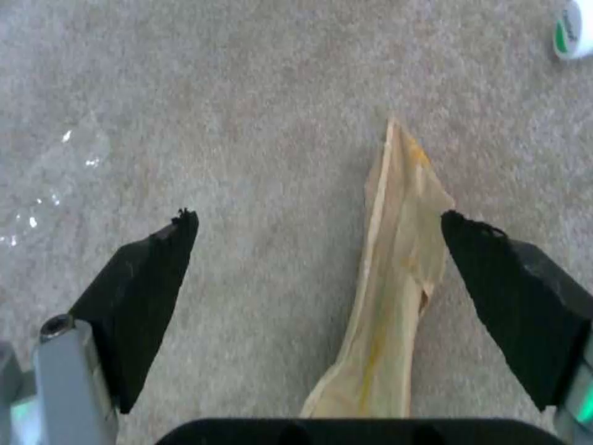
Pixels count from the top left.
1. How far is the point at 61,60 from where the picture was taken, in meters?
0.306 meters
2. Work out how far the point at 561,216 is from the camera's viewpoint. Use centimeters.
23.9 centimeters
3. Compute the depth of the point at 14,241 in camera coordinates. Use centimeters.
28.9 centimeters
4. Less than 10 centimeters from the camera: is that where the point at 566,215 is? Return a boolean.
False
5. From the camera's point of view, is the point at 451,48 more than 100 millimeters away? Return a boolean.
True
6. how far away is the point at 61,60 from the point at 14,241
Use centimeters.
14.3 centimeters
